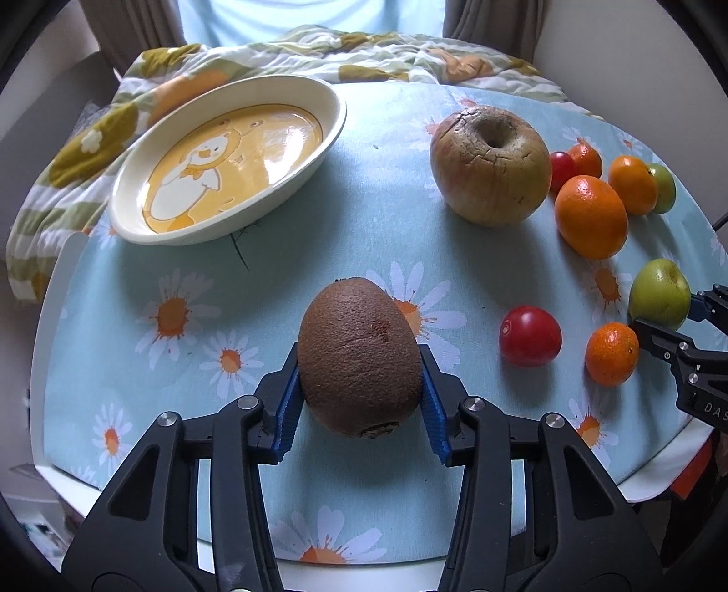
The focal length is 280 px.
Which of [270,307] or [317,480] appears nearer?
[317,480]

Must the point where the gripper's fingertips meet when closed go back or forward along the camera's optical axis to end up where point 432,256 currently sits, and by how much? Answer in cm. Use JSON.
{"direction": "forward", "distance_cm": 2.2}

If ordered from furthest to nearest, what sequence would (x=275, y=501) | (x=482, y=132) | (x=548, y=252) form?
(x=548, y=252) → (x=482, y=132) → (x=275, y=501)

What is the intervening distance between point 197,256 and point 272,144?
0.104m

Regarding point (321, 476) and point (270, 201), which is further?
point (270, 201)

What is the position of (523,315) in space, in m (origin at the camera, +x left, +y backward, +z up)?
(-0.074, -0.113, -0.017)

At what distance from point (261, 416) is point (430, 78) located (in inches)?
26.76

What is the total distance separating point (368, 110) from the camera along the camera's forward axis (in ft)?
0.736

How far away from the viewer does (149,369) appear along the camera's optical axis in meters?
0.124

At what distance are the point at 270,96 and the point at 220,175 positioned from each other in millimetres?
104

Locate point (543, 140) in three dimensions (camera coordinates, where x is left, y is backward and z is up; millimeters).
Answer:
(-181, -211, 138)

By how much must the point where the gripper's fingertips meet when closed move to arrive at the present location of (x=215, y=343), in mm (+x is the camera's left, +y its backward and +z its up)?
(78, -2, 0)

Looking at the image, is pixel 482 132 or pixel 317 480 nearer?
pixel 317 480

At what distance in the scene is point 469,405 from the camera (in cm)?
7.4

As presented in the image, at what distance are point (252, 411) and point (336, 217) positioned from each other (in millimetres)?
123

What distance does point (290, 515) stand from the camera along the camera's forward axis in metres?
0.091

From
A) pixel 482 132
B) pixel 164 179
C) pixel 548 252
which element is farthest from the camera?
pixel 164 179

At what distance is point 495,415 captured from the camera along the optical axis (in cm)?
6.9

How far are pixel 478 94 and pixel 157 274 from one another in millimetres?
352

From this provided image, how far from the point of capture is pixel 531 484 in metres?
0.054

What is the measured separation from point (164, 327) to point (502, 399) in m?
0.190

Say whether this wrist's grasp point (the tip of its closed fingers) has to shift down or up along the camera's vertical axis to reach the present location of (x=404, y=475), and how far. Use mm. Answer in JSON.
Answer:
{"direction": "down", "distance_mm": 53}

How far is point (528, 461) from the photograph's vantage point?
6.1 centimetres

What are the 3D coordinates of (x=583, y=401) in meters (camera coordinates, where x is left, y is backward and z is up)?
(-0.123, -0.109, -0.069)

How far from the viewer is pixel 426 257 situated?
0.500 ft

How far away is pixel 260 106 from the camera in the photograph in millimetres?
222

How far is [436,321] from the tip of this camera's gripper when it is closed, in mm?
40
